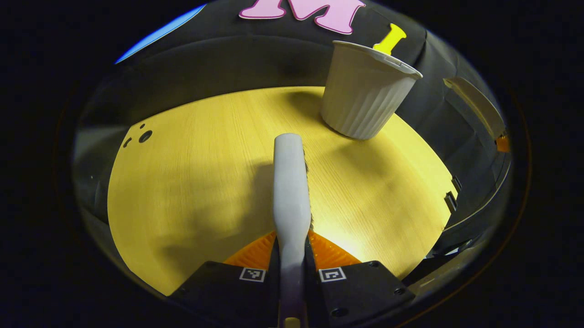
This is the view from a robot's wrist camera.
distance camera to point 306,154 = 292 millimetres
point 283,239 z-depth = 113 millimetres
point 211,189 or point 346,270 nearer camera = point 346,270
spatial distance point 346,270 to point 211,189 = 230 millimetres
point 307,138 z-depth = 319 millimetres
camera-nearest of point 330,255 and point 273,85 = point 330,255
